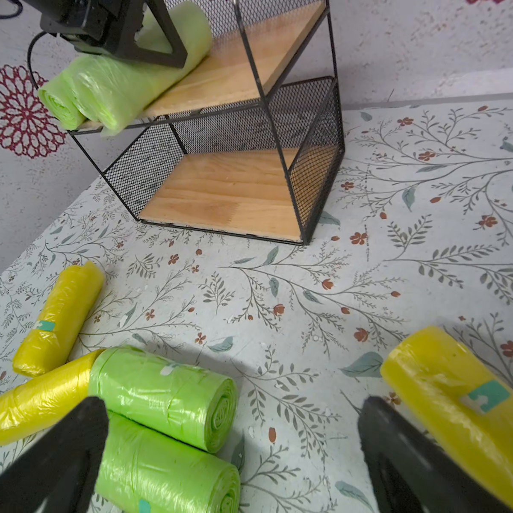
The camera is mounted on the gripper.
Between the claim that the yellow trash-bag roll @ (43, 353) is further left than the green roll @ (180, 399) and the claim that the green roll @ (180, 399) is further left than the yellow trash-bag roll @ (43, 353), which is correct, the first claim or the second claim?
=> The first claim.
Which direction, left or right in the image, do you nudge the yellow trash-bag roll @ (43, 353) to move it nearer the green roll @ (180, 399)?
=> Right.
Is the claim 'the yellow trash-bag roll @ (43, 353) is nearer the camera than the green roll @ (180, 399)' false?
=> Yes.
